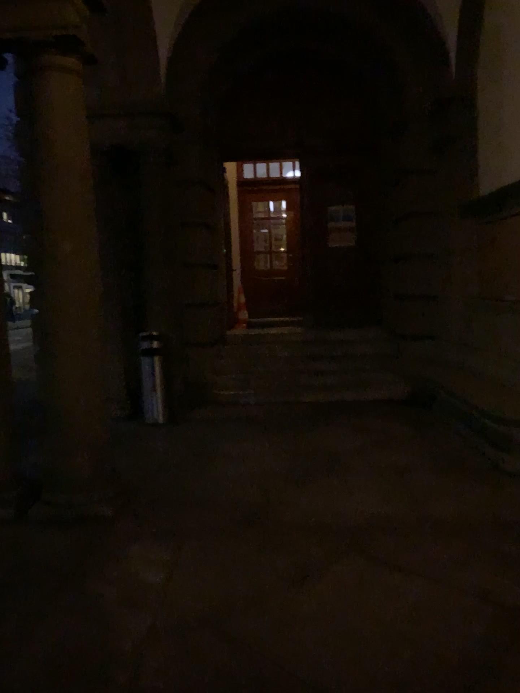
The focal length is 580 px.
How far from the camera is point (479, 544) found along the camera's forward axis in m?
3.20

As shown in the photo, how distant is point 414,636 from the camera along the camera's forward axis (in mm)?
2406

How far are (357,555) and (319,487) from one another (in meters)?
1.04

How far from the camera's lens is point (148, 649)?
7.84 feet

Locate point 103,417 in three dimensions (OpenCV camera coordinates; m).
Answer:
(-1.09, 0.54, 4.03)

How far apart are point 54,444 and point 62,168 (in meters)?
1.81

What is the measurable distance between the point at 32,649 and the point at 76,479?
61.2 inches

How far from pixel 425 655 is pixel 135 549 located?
1700 millimetres

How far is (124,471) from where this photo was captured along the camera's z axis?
4691 millimetres

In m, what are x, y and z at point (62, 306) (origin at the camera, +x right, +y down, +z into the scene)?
(-1.27, -0.21, 3.75)

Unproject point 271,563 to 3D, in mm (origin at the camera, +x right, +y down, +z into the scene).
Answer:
(64, 1199, 3094)

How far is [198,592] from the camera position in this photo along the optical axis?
2816 millimetres

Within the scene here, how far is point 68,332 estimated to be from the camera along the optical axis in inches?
148

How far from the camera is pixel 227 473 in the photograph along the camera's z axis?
455 centimetres

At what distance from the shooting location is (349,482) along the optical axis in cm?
424

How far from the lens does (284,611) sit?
2625 mm

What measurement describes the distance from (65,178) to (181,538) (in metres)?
2.35
